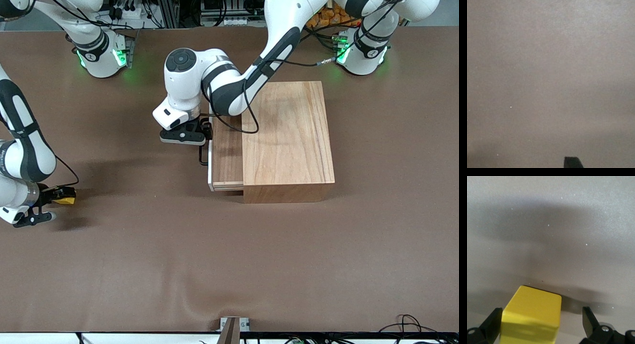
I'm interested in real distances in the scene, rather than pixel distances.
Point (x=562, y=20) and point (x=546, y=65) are 4.9 cm apart.
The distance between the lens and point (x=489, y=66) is 27.4 cm.
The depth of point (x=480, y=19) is 26.8 cm.
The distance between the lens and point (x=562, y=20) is 28.9 cm.
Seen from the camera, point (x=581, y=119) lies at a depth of 30.3 cm.
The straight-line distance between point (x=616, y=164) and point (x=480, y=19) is 20.7 cm.
